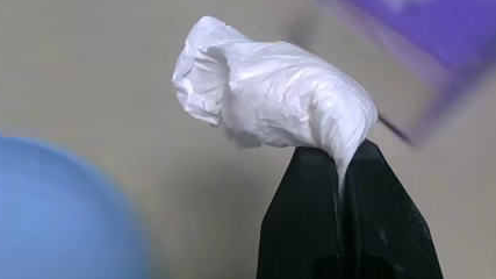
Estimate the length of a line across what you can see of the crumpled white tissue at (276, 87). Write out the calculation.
True size ≈ 3.2 cm
Endpoints: (247, 148), (297, 47)
Apparent size = √((297 - 247)² + (148 - 47)²) = 113 px
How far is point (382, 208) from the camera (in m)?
0.090
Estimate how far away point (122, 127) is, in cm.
24.8
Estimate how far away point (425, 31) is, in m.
0.225
